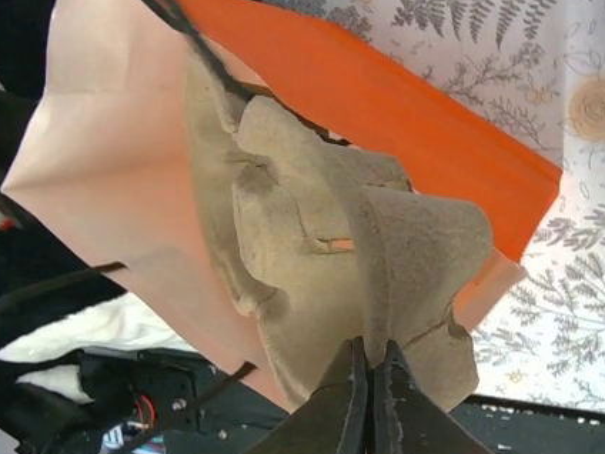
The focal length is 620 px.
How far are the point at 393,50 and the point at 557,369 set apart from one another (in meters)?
0.28

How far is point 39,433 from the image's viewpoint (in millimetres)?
559

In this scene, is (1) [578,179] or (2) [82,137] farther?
(1) [578,179]

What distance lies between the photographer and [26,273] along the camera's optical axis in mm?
479

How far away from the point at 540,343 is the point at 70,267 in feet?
1.20

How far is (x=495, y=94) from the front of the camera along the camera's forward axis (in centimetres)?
44.7

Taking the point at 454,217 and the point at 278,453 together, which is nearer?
the point at 278,453

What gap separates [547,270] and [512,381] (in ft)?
0.33

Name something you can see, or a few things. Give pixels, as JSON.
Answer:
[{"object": "bag", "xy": [393, 99]}, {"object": "brown cardboard cup carrier", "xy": [336, 234]}]

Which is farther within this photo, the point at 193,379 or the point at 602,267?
the point at 193,379

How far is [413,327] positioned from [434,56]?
0.36 m

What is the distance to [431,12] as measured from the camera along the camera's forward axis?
456 mm

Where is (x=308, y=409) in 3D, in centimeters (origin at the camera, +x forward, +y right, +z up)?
(9.8, 0.1, -2.9)

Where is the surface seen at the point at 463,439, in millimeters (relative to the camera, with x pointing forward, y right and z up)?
(83, 23, -30)

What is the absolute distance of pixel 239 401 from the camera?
2.027 feet

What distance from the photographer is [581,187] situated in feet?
1.42

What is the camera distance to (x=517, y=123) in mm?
444

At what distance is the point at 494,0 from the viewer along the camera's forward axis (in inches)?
17.09
